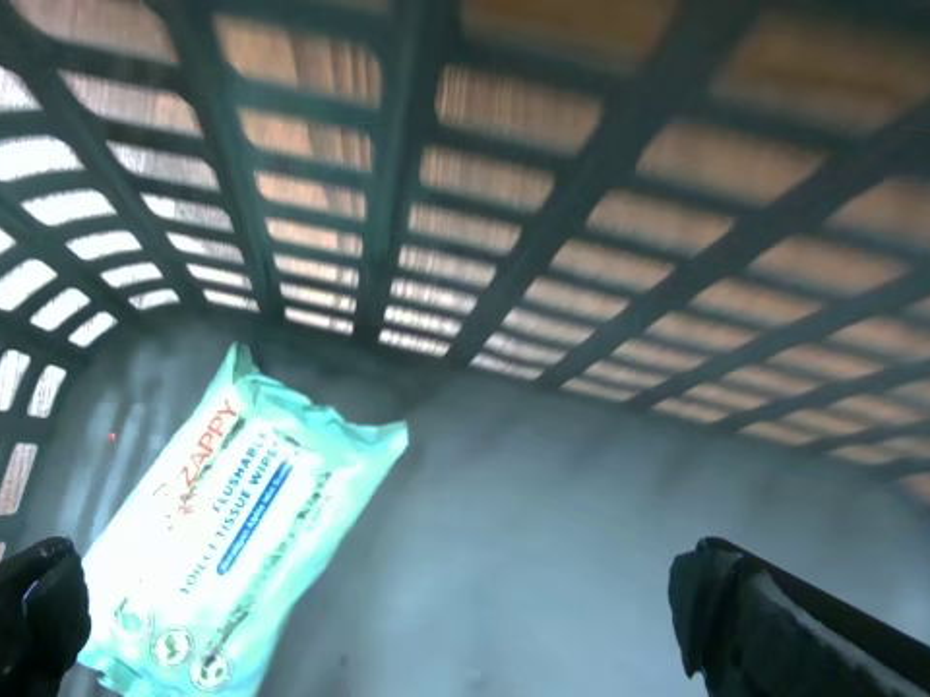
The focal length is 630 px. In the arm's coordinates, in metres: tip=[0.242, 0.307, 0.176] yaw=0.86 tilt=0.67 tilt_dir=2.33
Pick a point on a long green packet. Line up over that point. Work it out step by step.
Long green packet: at (214, 550)
Spot straight below the gripper: (356, 522)
Offset right in the picture ≈ -0.049 m
Offset up in the picture ≈ -0.009 m
Picture right, in the arm's axes = (cos(yaw), sin(yaw)) = (cos(0.86), sin(0.86)) = (0.652, 0.758)
Picture up, in the arm's axes = (-sin(yaw), cos(yaw)) = (-0.758, 0.652)
Move = offset right × picture right + offset up × picture up = -0.049 × (0.652, 0.758) + (-0.009) × (-0.758, 0.652) = (-0.025, -0.043) m
New position = tip + move = (0.242, 0.307) + (-0.025, -0.043) = (0.217, 0.264) m
Distance to move = √((-0.025)² + (-0.043)²) = 0.050 m
Lined up before the move (within 0.02 m)? 0.050 ≥ 0.02, so no
